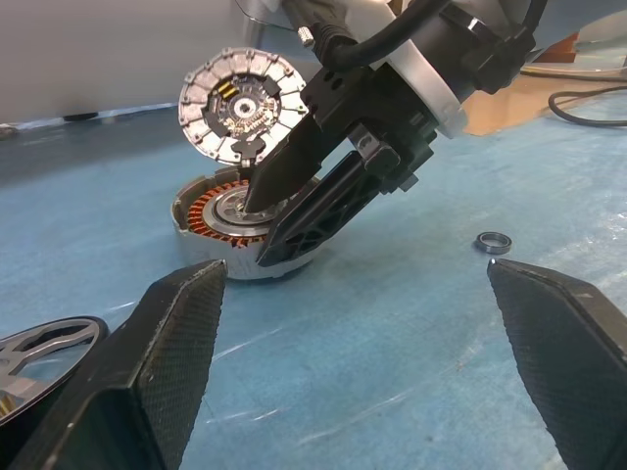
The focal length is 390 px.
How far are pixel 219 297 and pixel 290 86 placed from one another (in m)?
0.183

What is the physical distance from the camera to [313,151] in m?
0.208

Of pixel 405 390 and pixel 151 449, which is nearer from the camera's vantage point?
pixel 151 449

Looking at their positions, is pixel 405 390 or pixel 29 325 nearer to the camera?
pixel 405 390

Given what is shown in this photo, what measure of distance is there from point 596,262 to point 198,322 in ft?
0.720

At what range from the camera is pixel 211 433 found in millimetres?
135

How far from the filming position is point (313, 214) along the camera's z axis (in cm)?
18.0

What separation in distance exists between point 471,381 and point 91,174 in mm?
385

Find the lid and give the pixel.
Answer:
(243, 105)

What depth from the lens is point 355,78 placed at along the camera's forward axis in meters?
0.154

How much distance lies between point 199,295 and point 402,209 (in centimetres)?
20.9

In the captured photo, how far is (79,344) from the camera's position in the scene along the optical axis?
0.174 metres

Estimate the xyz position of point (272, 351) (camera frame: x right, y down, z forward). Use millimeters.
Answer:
(-19, 49, 167)

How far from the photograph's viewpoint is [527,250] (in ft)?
0.728

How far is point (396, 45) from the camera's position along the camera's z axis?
114 mm

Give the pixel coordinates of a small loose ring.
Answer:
[493,243]

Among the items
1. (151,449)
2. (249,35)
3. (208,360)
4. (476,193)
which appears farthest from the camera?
(476,193)

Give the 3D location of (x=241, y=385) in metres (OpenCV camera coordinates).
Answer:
(-0.030, 0.059, 0.153)

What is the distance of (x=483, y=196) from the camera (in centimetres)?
28.2
